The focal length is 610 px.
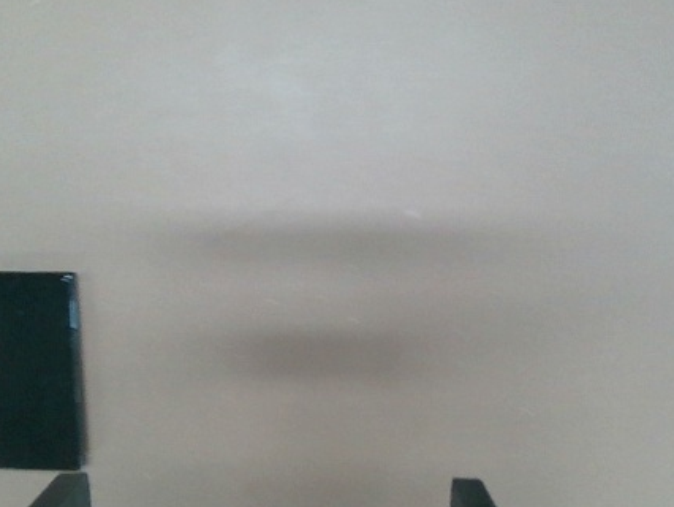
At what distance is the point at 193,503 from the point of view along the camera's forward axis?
479 millimetres

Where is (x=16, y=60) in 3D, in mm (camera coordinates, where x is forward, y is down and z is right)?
(428, -136, -227)

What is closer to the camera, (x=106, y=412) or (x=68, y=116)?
(x=68, y=116)

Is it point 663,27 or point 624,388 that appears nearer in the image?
point 663,27

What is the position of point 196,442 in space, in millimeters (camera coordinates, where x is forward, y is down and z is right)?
(472, 148, -110)

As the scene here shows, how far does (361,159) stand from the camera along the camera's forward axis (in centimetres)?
44.4

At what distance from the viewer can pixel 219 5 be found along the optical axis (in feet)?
1.395

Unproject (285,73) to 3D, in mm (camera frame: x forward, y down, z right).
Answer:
(433, -126, -36)

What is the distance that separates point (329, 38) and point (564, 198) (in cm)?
20.3

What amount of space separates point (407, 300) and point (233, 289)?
13.1cm

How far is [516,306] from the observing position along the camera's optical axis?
0.465 m

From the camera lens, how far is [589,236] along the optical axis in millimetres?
455

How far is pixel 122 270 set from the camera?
0.451 m

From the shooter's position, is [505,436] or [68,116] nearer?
[68,116]

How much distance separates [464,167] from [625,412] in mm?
229

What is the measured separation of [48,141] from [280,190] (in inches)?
6.75

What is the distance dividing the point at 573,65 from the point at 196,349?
1.121ft

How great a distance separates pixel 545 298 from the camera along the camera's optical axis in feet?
1.521

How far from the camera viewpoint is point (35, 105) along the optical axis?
432 mm

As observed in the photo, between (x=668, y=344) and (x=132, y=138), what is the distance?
1.402ft

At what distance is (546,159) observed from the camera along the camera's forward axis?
0.446 m
